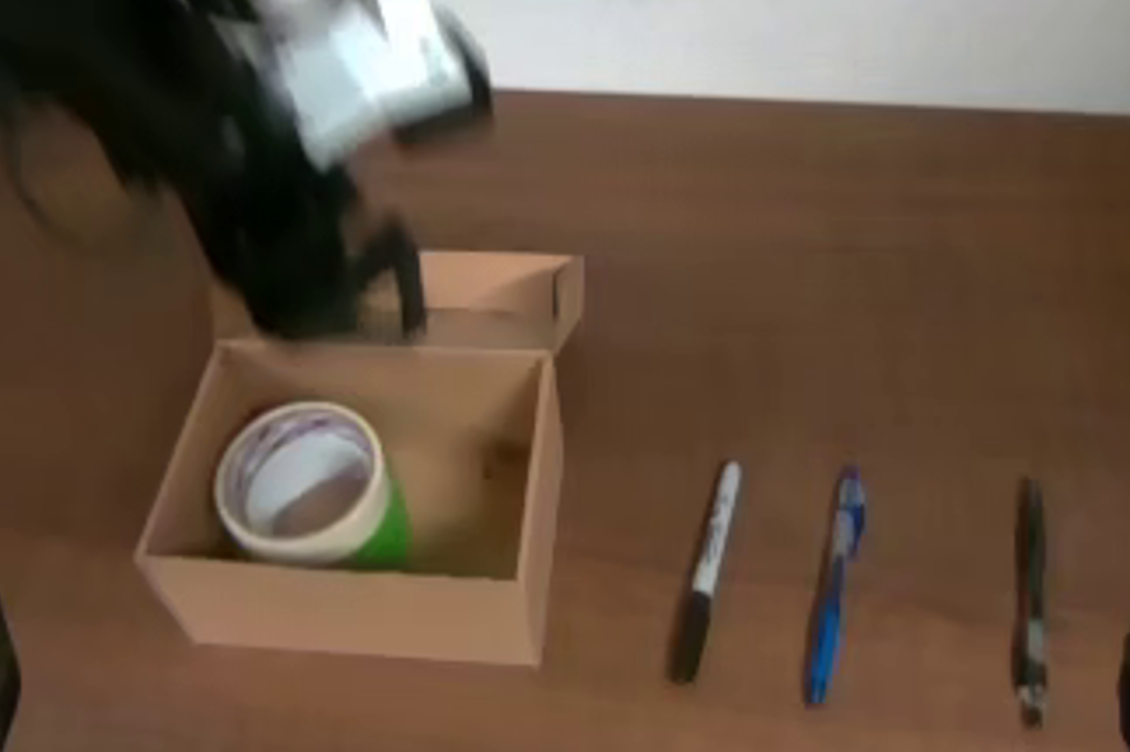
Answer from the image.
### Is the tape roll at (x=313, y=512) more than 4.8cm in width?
Yes

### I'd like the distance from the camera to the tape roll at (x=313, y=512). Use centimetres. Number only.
64.2

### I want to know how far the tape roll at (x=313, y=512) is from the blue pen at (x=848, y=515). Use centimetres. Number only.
30.4

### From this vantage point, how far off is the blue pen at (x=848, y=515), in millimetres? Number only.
647

